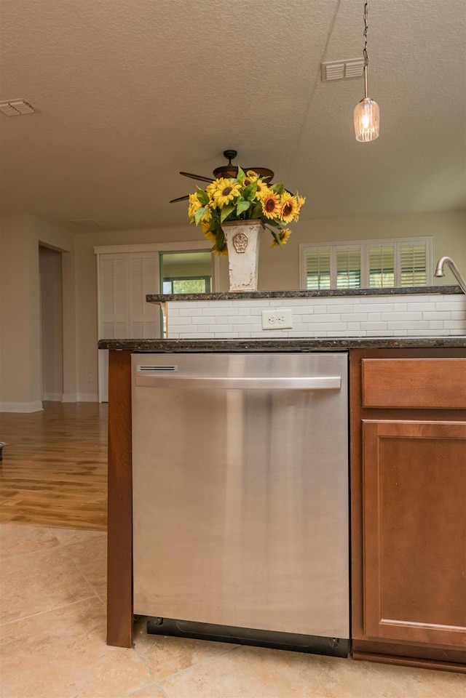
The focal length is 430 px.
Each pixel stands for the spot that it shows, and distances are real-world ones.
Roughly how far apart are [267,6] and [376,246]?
4673 mm

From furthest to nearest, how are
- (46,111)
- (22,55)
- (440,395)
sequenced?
1. (46,111)
2. (22,55)
3. (440,395)

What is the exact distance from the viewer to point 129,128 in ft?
12.6

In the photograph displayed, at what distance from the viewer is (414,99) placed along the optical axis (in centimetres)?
348

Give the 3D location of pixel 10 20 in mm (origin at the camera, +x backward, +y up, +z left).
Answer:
(-2541, 1936, 1310)

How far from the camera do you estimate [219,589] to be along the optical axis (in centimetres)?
120

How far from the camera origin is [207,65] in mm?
3008

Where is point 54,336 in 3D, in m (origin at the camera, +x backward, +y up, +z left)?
(-7.70, 0.23, 3.18)

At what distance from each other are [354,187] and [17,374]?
17.7 ft

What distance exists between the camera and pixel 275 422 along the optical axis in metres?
1.16

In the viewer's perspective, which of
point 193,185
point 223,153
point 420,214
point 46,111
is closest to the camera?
point 46,111

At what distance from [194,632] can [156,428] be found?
0.65 m

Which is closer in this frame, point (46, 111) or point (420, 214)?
point (46, 111)

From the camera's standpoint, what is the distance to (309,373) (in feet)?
3.75

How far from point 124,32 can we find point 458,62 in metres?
2.29

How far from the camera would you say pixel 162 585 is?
1241 millimetres

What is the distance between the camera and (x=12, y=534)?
6.88ft

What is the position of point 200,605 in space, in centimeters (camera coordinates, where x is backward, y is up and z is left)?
(-122, -73, 9)

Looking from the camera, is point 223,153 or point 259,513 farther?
point 223,153

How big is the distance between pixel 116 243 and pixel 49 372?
261cm

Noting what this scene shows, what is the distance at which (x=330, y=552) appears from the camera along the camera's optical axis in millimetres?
1147

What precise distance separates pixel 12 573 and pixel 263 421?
4.33 ft

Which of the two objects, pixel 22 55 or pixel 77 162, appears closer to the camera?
pixel 22 55
